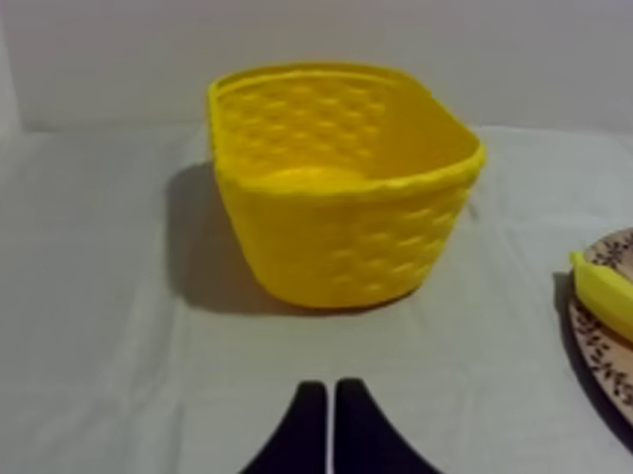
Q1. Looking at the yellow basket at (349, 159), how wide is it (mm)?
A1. About 171 mm.

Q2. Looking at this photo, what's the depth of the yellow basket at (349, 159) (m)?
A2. About 0.568 m.

